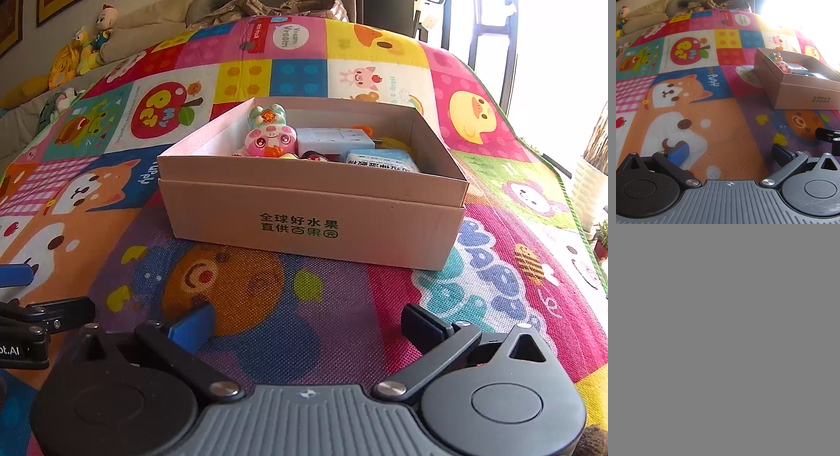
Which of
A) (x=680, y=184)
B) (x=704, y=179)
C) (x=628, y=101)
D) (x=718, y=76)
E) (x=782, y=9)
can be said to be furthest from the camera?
(x=782, y=9)

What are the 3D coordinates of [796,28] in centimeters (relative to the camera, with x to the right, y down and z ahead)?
(37.3, -46.3, 52.3)

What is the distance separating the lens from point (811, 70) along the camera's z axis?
1.089 feet

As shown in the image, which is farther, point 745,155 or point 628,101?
point 628,101

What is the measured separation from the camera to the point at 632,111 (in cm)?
21.1

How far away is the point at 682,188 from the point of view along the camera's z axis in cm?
6.0

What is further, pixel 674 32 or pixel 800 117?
pixel 674 32

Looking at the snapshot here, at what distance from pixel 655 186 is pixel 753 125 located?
0.16 m

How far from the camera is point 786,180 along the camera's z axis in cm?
5.9

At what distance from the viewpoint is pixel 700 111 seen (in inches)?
8.33

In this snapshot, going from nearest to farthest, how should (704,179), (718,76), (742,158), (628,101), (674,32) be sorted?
(704,179) < (742,158) < (628,101) < (718,76) < (674,32)

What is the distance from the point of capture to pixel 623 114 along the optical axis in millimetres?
202

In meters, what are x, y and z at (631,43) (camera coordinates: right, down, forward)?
(-0.440, -0.314, 0.401)

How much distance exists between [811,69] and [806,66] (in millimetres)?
17

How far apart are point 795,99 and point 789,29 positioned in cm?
53.1

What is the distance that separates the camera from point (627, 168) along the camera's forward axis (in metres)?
0.07

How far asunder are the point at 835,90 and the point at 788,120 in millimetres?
128

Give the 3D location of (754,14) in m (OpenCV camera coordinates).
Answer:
(0.128, -0.481, 0.493)

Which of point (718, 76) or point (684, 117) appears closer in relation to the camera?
point (684, 117)

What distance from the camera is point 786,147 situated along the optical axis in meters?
0.15

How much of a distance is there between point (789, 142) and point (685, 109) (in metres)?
0.17

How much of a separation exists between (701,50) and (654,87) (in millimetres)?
225

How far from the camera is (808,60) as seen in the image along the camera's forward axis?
32.8 cm
